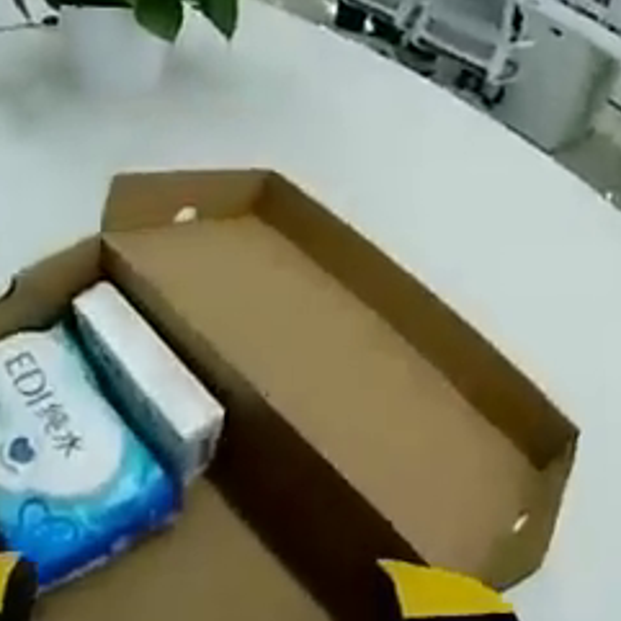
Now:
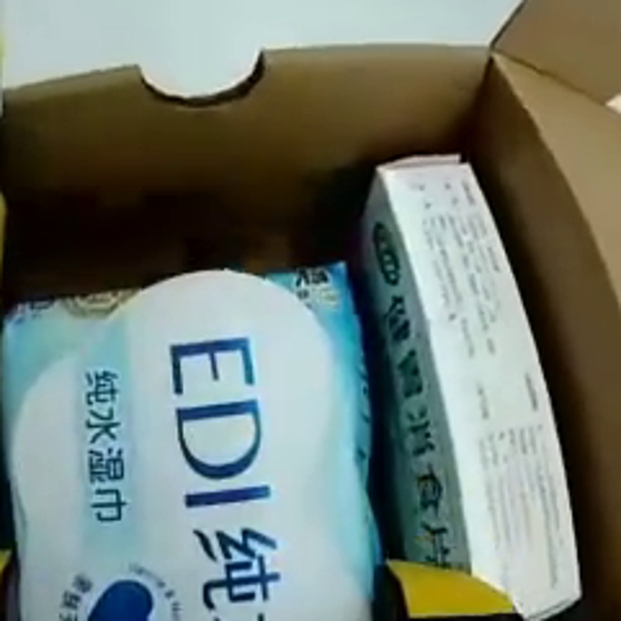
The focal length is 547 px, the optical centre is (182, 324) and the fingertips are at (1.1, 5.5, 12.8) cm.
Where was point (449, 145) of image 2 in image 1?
[99, 277]
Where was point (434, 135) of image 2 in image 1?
[91, 276]
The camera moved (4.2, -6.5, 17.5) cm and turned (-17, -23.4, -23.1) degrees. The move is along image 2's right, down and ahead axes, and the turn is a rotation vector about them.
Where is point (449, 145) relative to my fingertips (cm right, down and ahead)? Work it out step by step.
Match in image 1: (99, 277)
Lens distortion: too large to triangulate
Depth by eye ~ 13.8 cm
Right of the camera ~ 7.7 cm
Down from the camera ~ -5.2 cm
From the fingertips = (right, down, depth) - fingertips = (7.7, -5.2, 13.8) - (1.1, 5.5, 12.8) = (6.6, -10.7, 1.0) cm
Between the fingers? no
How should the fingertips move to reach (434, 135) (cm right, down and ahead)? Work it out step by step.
Match in image 1: (91, 276)
Lens distortion: too large to triangulate
Depth by eye ~ 13.4 cm
Right of the camera ~ 7.0 cm
Down from the camera ~ -5.3 cm
From the fingertips = (right, down, depth) - fingertips = (7.0, -5.3, 13.4) - (1.1, 5.5, 12.8) = (5.9, -10.8, 0.6) cm
Between the fingers? no
